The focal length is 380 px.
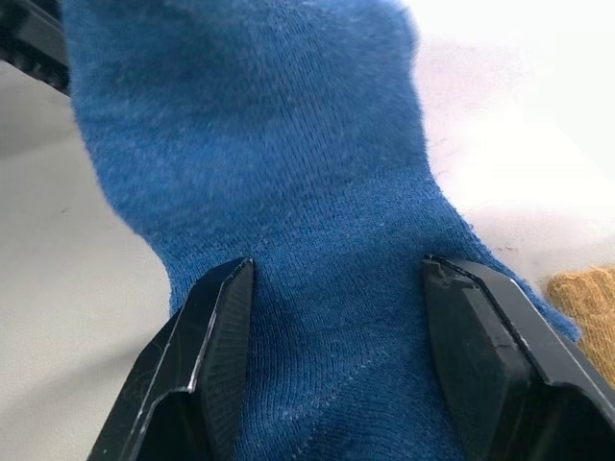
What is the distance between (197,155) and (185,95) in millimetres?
16

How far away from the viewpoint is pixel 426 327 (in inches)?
3.66

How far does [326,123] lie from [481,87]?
0.096 m

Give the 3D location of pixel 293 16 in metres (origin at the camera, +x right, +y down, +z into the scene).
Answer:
(-0.002, -0.054, 0.094)

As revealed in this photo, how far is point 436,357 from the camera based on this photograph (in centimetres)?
8.5

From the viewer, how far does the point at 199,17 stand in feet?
0.295

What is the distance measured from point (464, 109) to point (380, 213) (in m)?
0.078

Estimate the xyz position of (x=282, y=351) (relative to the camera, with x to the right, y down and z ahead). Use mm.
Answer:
(-5, 30, 92)

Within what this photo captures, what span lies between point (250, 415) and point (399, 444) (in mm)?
33

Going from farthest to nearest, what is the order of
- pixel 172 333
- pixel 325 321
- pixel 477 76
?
pixel 477 76 → pixel 325 321 → pixel 172 333

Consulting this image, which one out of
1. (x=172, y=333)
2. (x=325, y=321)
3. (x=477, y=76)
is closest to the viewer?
(x=172, y=333)

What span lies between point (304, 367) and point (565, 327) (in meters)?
0.058

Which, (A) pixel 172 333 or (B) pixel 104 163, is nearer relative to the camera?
(A) pixel 172 333

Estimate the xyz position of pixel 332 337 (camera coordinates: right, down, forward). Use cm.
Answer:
(0.7, 2.6, 9.3)

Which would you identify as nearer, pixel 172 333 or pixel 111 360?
pixel 172 333

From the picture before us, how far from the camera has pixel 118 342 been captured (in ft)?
0.329

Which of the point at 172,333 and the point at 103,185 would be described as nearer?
the point at 172,333

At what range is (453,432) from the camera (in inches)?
3.19

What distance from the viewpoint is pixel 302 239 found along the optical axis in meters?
0.098

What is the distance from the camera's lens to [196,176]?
0.316ft

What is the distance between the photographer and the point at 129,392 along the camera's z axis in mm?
60

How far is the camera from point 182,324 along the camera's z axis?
0.225 feet

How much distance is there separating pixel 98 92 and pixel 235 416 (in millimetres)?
85
